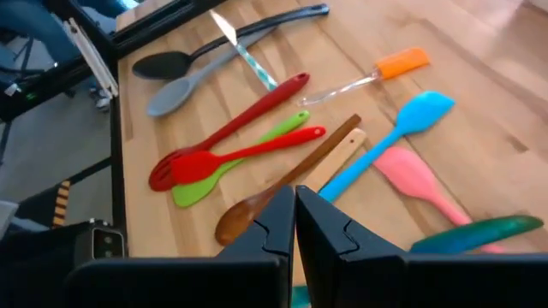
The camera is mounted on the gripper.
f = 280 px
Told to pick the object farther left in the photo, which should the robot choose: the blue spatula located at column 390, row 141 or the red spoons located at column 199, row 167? the red spoons
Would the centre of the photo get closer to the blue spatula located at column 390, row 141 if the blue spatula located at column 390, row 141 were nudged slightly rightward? no
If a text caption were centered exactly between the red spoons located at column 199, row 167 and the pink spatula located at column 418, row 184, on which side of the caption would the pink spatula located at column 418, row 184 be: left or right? right
